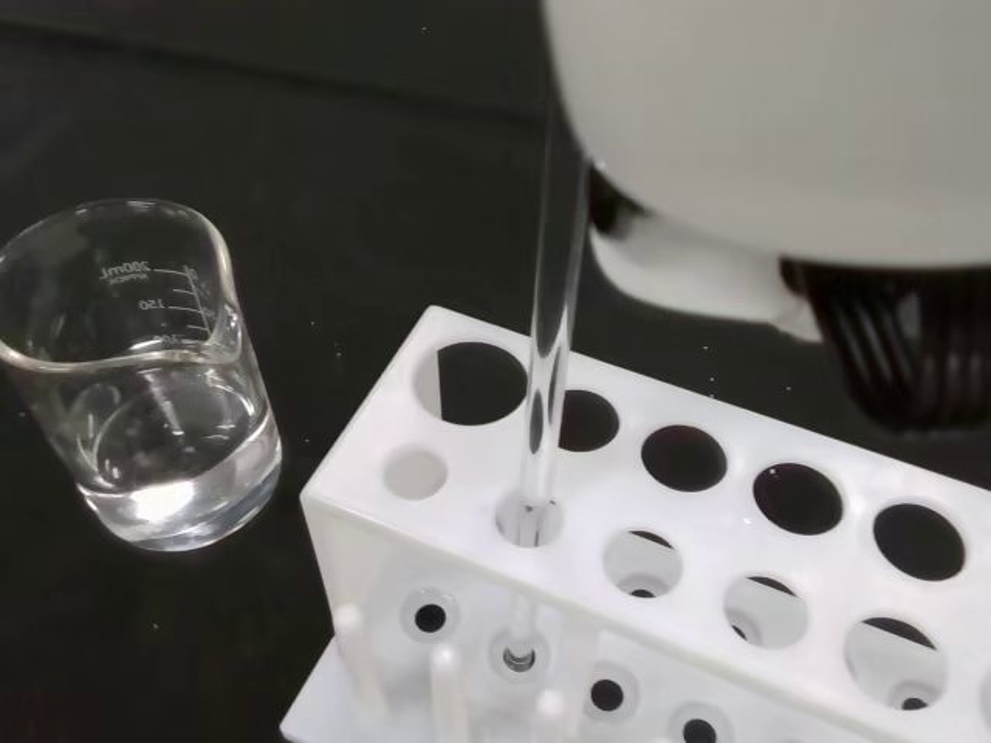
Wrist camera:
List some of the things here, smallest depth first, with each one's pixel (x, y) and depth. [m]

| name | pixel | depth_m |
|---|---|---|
| white test tube rack | [711, 570] | 0.218 |
| glass beaker | [124, 336] | 0.316 |

